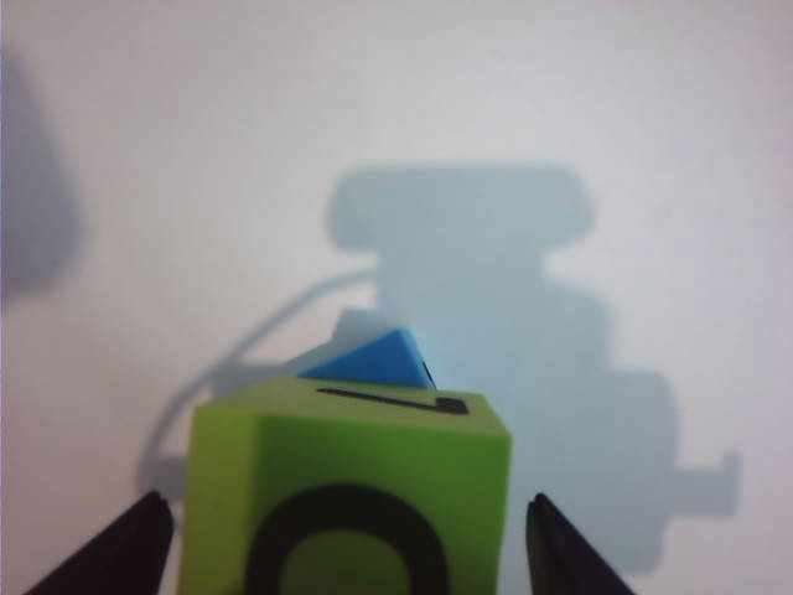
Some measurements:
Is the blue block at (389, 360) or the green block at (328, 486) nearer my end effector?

green block

